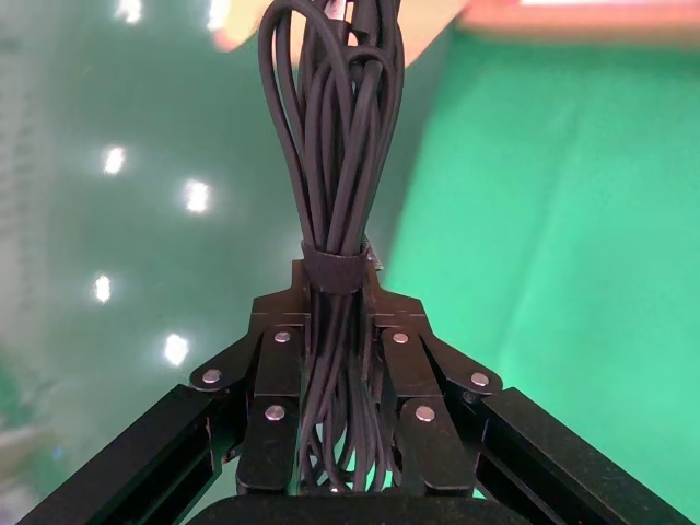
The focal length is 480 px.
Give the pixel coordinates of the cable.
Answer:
(334, 130)

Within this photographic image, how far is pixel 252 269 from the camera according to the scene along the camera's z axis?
0.52 meters

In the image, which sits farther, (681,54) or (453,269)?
(453,269)

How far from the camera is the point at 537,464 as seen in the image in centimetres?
9.3

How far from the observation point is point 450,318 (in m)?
0.39

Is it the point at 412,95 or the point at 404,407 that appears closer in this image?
the point at 404,407

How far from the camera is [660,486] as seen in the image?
0.33m

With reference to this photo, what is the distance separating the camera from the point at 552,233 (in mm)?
344

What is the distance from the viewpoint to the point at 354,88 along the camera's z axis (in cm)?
13.1

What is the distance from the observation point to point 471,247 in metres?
0.38

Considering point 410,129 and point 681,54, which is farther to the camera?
point 410,129

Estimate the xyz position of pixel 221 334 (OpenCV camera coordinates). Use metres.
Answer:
(-0.157, 0.087, 0.566)

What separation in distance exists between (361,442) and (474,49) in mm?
306

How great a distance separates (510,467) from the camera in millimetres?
100

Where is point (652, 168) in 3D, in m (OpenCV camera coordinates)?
(0.184, -0.057, 0.308)

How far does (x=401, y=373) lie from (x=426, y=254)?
295 millimetres

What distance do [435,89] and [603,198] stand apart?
0.14 meters

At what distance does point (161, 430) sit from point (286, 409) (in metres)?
0.02
